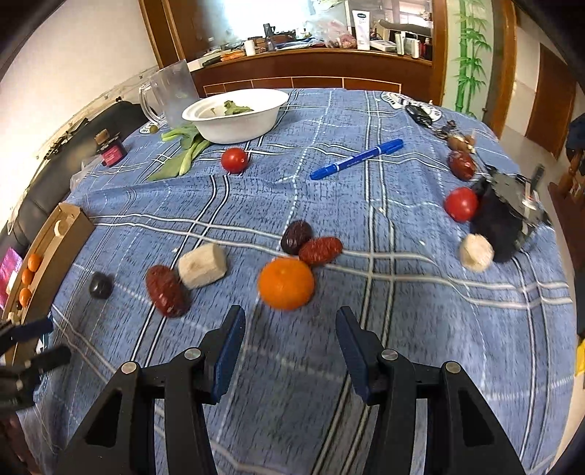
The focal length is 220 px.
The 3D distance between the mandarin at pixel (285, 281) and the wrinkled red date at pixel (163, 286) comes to nine centimetres.
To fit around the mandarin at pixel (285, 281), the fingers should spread three centimetres.
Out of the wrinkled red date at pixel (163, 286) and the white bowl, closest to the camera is the wrinkled red date.
